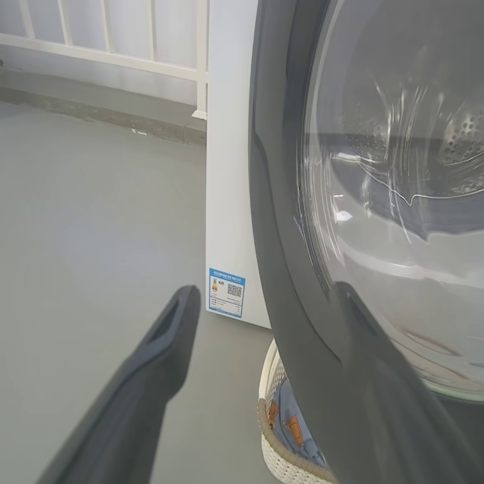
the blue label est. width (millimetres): 64
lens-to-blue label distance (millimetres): 588
